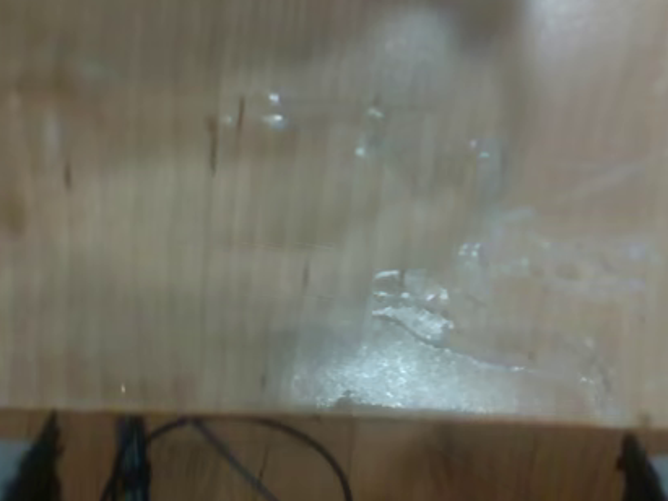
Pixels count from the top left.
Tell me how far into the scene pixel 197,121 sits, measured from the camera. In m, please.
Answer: Depth: 0.192m.
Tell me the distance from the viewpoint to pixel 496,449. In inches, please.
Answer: Depth: 43.4in.
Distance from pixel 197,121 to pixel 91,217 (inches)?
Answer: It's about 1.1in.
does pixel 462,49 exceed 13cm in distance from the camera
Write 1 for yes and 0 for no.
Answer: 1
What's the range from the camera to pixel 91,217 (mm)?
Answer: Depth: 195mm.
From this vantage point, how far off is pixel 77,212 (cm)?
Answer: Its depth is about 19.5cm.
